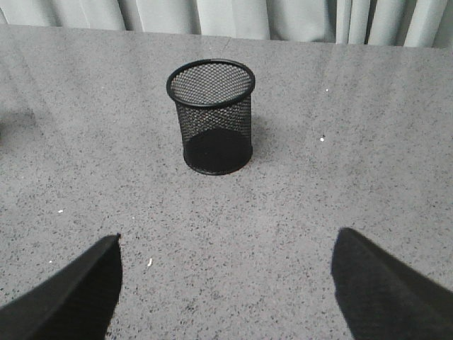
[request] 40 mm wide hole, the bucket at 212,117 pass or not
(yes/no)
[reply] No
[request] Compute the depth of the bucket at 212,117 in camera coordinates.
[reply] Somewhere near 32.8 cm.
